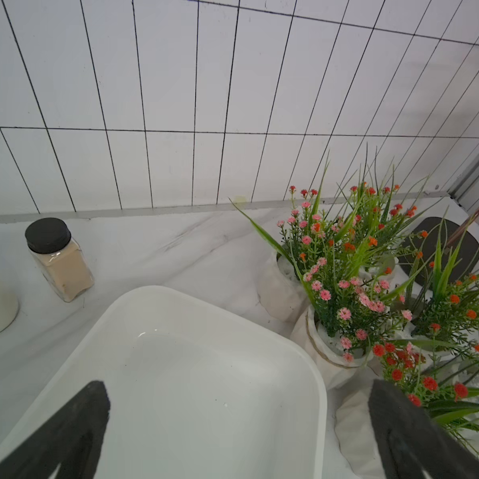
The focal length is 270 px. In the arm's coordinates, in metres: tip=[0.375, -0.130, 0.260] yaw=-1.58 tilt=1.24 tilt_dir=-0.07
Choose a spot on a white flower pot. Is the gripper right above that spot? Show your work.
White flower pot: pixel (335, 368)
Going straight down, the gripper lands at: (190, 470)
Error right in the picture: about 0.145 m
Error up in the picture: about 0.078 m
Picture right, in the arm's axes = (cos(yaw), sin(yaw)) = (cos(-1.58), sin(-1.58)) = (-0.009, -1.000)
Picture up, in the arm's axes = (-sin(yaw), cos(yaw)) = (1.000, -0.009)
Move = error right * picture right + error up * picture up = 0.145 * (-0.009, -1.000) + 0.078 * (1.000, -0.009) = (0.077, -0.146) m
Goal = tip + move = (0.375, -0.130) + (0.077, -0.146) = (0.452, -0.276) m
Length of the move = sqrt(0.077^2 + (-0.146)^2) = 0.165 m
Lined up (within 0.02 m)? 0.165 >= 0.02, so no
